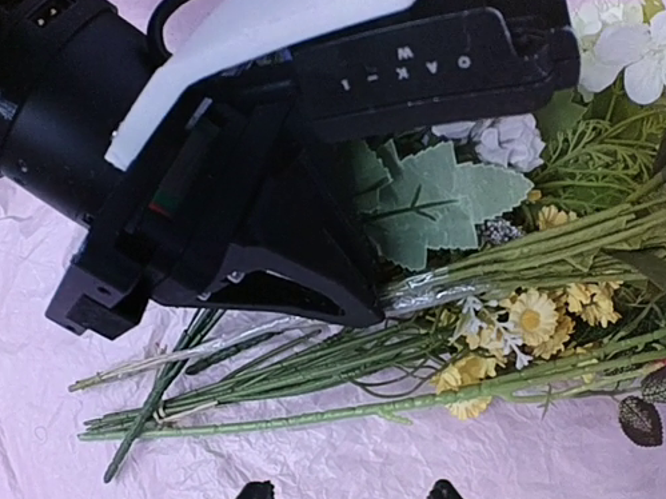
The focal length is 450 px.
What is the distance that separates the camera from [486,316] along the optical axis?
154 mm

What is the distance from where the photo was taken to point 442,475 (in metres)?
0.184

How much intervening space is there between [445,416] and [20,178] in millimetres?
190

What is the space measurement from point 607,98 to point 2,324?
13.72 inches

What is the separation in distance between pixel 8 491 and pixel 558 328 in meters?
0.331

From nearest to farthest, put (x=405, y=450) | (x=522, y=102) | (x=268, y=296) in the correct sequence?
(x=522, y=102) < (x=268, y=296) < (x=405, y=450)

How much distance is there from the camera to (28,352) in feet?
0.760

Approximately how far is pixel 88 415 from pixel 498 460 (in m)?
0.217

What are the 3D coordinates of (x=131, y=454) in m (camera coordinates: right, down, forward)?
(-0.108, 0.109, 0.208)

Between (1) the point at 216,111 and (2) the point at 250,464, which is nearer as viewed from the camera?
(1) the point at 216,111

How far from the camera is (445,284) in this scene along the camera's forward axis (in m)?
0.155

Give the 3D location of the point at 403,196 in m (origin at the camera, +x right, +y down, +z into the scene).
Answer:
(0.025, -0.018, 0.156)

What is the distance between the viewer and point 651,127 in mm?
136

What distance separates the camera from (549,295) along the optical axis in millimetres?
157

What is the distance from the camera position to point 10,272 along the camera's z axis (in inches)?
9.42

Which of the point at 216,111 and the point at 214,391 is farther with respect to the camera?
the point at 214,391

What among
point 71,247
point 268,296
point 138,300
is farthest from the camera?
point 71,247

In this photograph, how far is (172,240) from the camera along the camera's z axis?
0.091m

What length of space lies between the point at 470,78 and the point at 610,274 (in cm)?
11.8

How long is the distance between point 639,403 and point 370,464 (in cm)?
12.4

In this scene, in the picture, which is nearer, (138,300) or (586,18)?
(138,300)

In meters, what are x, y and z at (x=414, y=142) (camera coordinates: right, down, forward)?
(0.028, -0.037, 0.151)

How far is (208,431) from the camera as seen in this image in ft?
0.666
